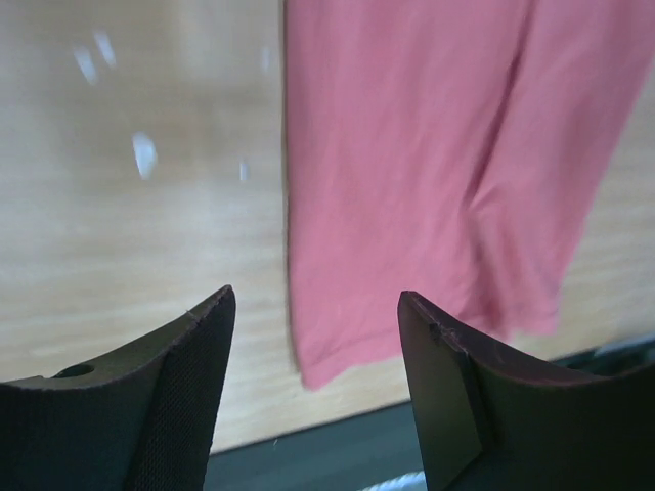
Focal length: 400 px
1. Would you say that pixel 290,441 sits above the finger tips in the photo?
no
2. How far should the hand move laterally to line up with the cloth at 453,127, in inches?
3.1in to the right
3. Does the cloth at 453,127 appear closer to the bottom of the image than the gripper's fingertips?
no
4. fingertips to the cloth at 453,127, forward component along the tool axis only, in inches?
4.9in
